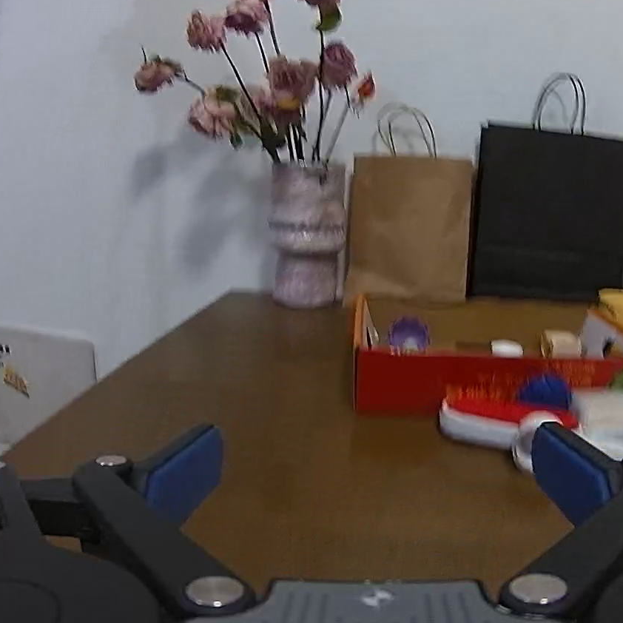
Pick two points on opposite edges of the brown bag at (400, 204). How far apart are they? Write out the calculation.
Actual size ≈ 21.0 cm
Edge pixels: (349, 202), (470, 208)
Size in the image = √((470 − 349)² + (208 − 202)²) = 121 px
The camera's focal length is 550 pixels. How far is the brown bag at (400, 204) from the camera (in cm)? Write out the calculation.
Depth = focal length × actual size ÷ size in the image = 550 × 21.0 ÷ 121 = 95.5 cm
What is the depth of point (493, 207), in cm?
86.4
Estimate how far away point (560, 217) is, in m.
0.852
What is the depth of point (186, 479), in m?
0.118
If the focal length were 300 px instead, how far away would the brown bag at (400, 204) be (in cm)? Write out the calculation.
Depth = focal length × actual size ÷ size in the image = 300 × 21.0 ÷ 121 = 52.1 cm
